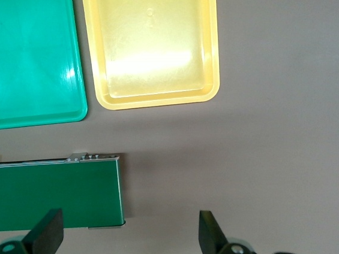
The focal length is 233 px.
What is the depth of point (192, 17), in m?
0.490
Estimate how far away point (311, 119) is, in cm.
52.8
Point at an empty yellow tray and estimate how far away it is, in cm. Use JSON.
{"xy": [150, 43], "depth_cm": 50.2}
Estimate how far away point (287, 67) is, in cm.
50.7
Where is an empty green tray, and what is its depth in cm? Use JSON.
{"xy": [21, 52], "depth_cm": 51.0}
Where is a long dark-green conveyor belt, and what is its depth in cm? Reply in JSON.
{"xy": [37, 193], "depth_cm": 49.6}
